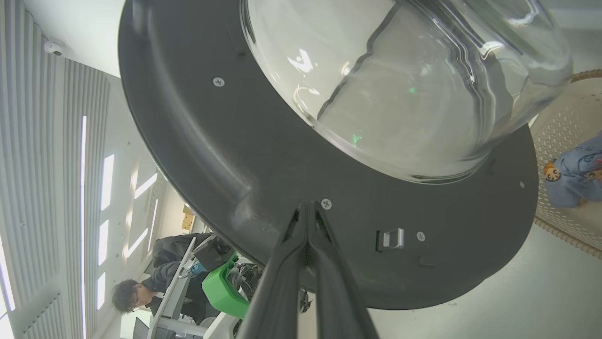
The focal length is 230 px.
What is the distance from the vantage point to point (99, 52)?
5.410 feet

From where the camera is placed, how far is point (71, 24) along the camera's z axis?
147.7 cm

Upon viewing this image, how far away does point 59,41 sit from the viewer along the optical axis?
1.646 m

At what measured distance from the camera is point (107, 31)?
4.818 feet

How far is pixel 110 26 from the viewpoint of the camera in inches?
56.09

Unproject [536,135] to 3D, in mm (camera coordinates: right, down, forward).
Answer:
(406, -59, 384)

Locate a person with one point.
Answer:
(127, 297)

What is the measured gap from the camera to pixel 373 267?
10.1 centimetres

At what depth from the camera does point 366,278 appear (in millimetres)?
101

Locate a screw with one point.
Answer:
(326, 203)

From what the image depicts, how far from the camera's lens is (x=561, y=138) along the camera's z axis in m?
0.368

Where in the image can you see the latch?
(392, 238)
